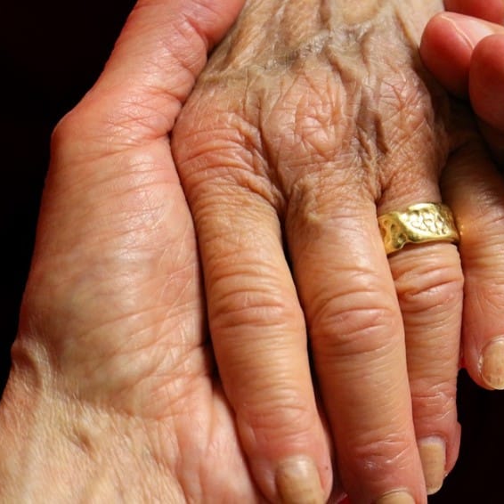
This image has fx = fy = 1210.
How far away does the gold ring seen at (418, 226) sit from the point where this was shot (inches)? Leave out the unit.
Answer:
12.1
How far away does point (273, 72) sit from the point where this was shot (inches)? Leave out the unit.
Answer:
12.5
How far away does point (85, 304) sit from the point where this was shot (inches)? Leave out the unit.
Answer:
11.6
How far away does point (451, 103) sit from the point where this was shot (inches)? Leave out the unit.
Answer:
12.6
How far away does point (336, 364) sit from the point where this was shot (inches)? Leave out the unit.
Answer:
11.6
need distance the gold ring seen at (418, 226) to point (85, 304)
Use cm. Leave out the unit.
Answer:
8.5
